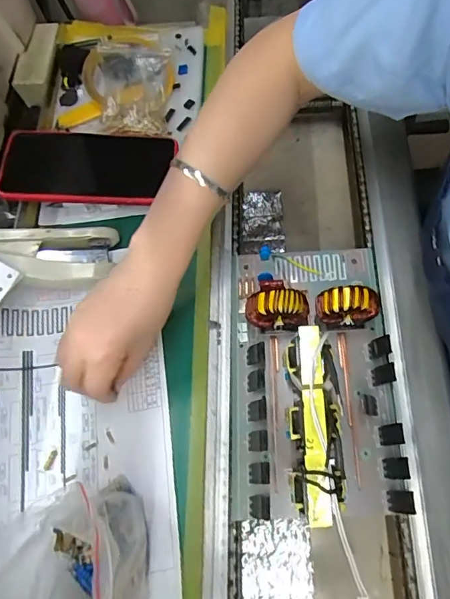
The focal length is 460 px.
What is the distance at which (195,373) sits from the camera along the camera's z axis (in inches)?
15.70

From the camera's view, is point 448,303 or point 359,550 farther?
point 359,550

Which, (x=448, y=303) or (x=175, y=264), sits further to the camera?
(x=175, y=264)

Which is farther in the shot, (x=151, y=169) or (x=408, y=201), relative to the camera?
(x=151, y=169)

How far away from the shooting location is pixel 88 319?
1.131ft

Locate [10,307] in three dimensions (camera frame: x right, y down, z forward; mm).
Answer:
(-185, 5, 423)

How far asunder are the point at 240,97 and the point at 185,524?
32.9 cm

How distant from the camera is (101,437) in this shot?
395mm

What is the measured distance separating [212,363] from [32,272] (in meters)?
0.171

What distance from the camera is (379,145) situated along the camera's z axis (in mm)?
429

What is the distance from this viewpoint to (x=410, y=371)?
375 millimetres

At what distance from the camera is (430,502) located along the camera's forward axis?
0.342 metres

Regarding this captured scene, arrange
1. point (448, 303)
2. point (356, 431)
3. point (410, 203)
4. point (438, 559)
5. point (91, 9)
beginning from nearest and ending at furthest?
point (448, 303)
point (438, 559)
point (356, 431)
point (410, 203)
point (91, 9)

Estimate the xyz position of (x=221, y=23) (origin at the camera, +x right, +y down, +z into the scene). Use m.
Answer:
(-0.004, -0.342, 0.547)

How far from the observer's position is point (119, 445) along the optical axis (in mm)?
392

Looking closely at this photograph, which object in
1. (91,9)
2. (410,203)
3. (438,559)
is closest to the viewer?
(438,559)

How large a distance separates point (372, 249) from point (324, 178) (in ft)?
0.635

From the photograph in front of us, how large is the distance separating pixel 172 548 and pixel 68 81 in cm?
46.9

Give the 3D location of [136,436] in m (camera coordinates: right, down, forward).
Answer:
(-0.070, 0.110, 0.392)

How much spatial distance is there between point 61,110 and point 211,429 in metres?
0.375

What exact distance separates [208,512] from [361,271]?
0.787 ft

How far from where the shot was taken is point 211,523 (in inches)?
14.21

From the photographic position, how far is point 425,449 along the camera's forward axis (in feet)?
1.169
